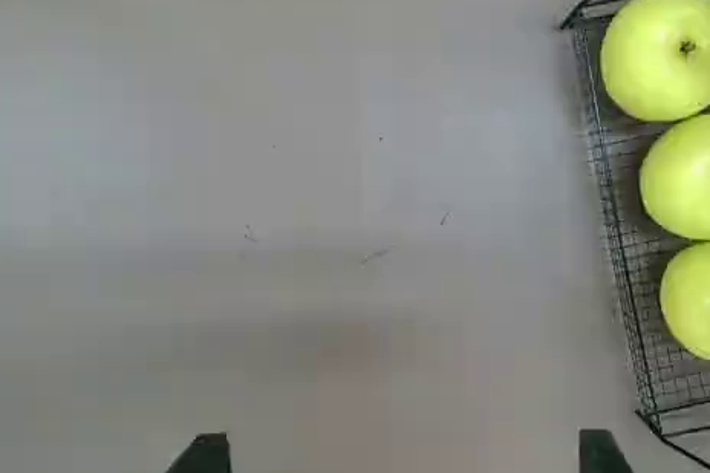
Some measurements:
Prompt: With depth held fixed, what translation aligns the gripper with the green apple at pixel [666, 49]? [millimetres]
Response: Right: 185 millimetres; up: 159 millimetres.

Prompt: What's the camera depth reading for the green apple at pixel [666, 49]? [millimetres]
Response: About 469 millimetres.

